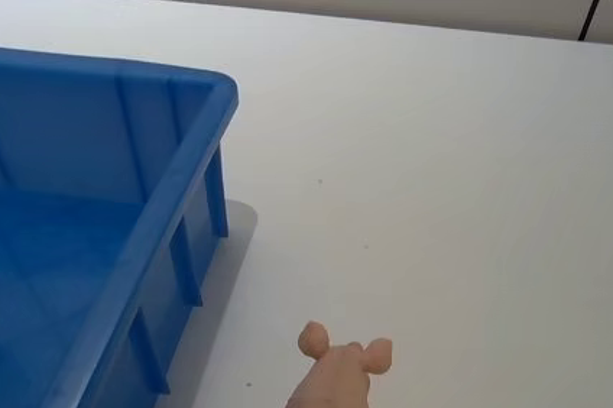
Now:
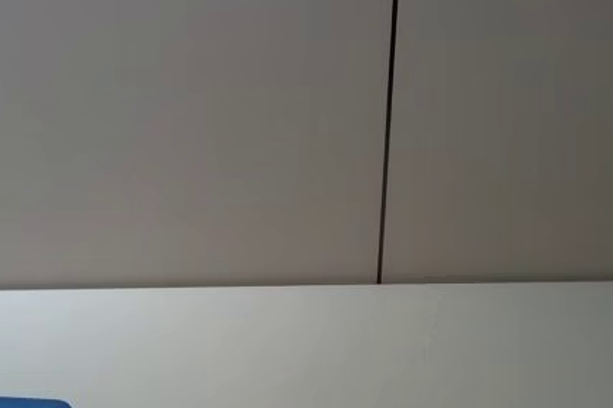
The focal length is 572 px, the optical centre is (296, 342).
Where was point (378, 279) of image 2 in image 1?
[581, 36]
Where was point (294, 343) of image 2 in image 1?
[479, 94]
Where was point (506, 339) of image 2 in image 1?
out of view
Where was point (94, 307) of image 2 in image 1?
[223, 24]
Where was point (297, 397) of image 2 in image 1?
[487, 153]
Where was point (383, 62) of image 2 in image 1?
out of view
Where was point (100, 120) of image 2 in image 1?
out of view
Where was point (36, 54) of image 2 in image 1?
out of view
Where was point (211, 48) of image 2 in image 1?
out of view
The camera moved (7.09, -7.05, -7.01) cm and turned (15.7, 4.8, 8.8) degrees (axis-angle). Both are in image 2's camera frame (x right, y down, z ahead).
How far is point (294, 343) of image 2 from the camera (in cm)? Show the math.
Same point in image 1: (479, 94)
Lens distortion: small
Without the rotation = (479, 94) rotated by (-15.7, -4.8, -8.8) degrees = (391, 248)
Shift in x = 391 − 294 = 97 px
Pixels from centre = 391 − 296 = 95 px
Depth = (focal length × move right − pixels from centre × move ahead) ÷ shift = (572 × 7.09 − 95 × (-7.01)) ÷ 97 = (4055.48 − (-665.95)) ÷ 97 = 4721.43 ÷ 97 = 48.7 cm
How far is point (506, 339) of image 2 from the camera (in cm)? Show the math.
Same point in image 1: out of view, so can't triangulate
Depth by eye ≈ 47.8 cm
